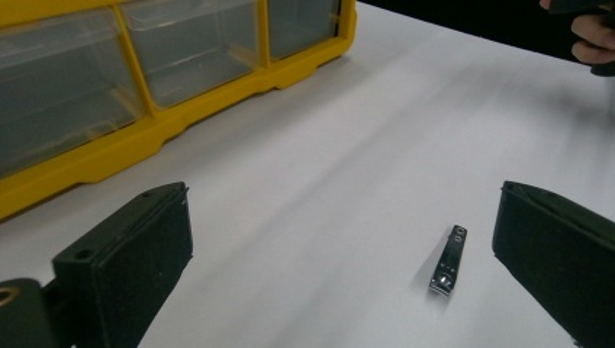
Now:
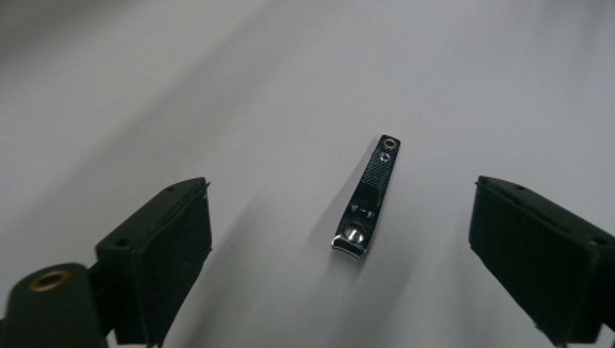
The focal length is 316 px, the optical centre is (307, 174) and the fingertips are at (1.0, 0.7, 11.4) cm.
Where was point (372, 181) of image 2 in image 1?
[451, 252]
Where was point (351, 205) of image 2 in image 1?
[440, 264]
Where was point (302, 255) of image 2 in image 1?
[408, 292]
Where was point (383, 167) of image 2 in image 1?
[457, 244]
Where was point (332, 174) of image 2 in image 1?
[423, 246]
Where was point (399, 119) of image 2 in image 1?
[464, 217]
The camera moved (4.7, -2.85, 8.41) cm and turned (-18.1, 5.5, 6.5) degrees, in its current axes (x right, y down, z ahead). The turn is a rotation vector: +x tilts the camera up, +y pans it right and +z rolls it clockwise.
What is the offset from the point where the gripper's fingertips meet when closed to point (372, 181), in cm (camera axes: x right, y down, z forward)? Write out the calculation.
Same point in image 1: (451, 252)
Lens distortion: small
Without the rotation = (451, 252) rotated by (18.1, -5.5, -6.5) degrees = (415, 136)
Shift in y = 136 - 181 = -45 px
Pixels from centre = 136 - 174 = -38 px
Depth = (focal length * move down - pixels from centre * move ahead) / shift = (316 * (-2.85) - (-38) * 8.41) / (-45) = (-900.6 - (-319.58)) / (-45) = -581.02 / (-45) = 12.9 cm
Right of the camera = (x - centre x) * depth / focal length = (372 - 307) * 12.9 / 316 = 2.7 cm
Down from the camera = (y - centre y) * depth / focal length = (181 - 174) * 12.9 / 316 = 0.3 cm
Offset = (right, down, depth) - fingertips = (2.7, 0.3, 12.9) - (1.0, 0.7, 11.4) = (1.7, -0.4, 1.5) cm
Is that point where the fingertips would close? no
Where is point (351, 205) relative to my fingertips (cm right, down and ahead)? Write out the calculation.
Same point in image 1: (440, 264)
Lens distortion: small
Without the rotation = (440, 264) rotated by (18.1, -5.5, -6.5) degrees = (405, 148)
Shift in y = 148 - 205 = -57 px
Pixels from centre = 148 - 174 = -26 px
Depth = (focal length * move down - pixels from centre * move ahead) / shift = (316 * (-2.85) - (-26) * 8.41) / (-57) = (-900.6 - (-218.66)) / (-57) = -681.94 / (-57) = 12.0 cm
Right of the camera = (x - centre x) * depth / focal length = (351 - 307) * 12.0 / 316 = 1.7 cm
Down from the camera = (y - centre y) * depth / focal length = (205 - 174) * 12.0 / 316 = 1.2 cm
Offset = (right, down, depth) - fingertips = (1.7, 1.2, 12.0) - (1.0, 0.7, 11.4) = (0.7, 0.5, 0.6) cm
Is that point where the fingertips would close? yes
